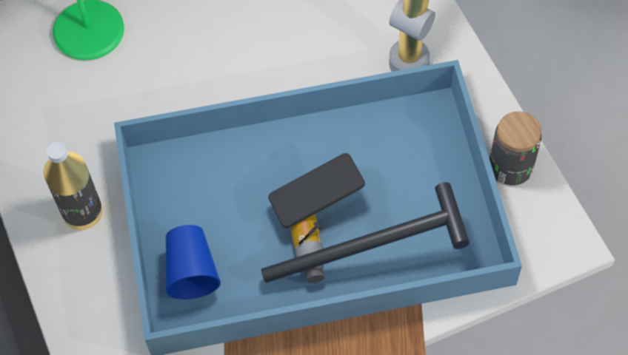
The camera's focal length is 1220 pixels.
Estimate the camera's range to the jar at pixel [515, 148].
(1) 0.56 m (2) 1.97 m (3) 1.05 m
2
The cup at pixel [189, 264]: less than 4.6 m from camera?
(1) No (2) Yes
2
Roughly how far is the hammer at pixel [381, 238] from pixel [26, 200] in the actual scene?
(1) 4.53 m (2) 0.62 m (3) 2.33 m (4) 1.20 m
2
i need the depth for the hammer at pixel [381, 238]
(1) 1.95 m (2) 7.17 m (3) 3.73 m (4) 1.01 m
1
